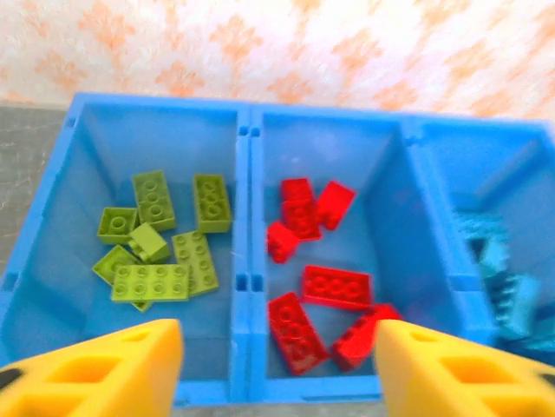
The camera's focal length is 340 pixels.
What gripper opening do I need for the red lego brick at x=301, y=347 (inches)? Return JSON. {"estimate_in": 1.3}
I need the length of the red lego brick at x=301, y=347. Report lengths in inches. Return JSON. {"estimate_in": 2.5}
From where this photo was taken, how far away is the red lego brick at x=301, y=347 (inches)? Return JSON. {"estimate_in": 11.4}
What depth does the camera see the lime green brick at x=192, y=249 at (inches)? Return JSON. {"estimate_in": 13.2}
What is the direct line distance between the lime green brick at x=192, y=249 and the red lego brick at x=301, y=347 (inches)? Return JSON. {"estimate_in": 5.4}
